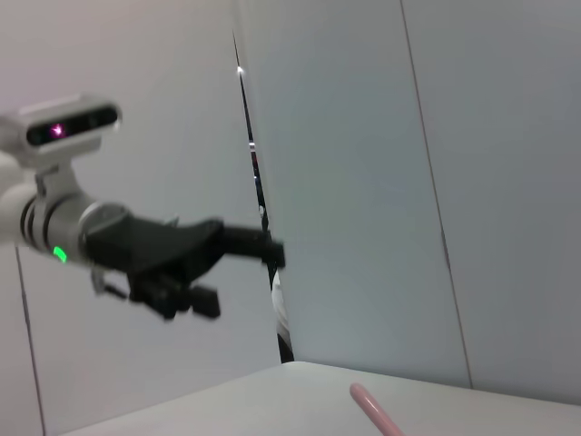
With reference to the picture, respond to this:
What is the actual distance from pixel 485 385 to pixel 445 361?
0.063m

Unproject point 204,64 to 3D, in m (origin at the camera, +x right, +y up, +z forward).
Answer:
(-0.165, 0.279, 0.994)

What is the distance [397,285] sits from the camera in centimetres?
79.7

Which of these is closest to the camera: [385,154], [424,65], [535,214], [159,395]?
[535,214]

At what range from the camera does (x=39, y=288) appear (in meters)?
0.796

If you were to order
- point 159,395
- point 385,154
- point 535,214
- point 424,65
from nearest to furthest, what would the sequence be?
point 535,214 → point 424,65 → point 385,154 → point 159,395

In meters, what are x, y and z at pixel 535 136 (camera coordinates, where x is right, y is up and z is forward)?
(0.258, 0.089, 0.600)

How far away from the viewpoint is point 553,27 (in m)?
0.569

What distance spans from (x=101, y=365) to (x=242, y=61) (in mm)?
592

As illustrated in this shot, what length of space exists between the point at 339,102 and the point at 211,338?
1.471 ft

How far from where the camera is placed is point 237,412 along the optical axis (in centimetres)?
75.5

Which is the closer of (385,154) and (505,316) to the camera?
(505,316)

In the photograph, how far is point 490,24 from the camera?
627 mm

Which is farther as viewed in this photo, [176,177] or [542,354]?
[176,177]

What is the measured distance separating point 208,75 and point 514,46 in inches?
22.02

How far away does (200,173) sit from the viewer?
3.162 feet

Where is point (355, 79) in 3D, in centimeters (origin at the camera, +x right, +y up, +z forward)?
(8.7, 20.7, 81.5)

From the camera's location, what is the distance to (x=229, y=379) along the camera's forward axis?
3.108 ft

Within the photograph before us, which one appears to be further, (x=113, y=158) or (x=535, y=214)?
(x=113, y=158)

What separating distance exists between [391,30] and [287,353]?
60.8 centimetres

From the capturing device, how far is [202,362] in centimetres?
92.7

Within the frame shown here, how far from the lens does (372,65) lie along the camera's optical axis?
783 mm

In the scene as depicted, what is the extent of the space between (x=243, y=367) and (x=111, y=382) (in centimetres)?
22.9
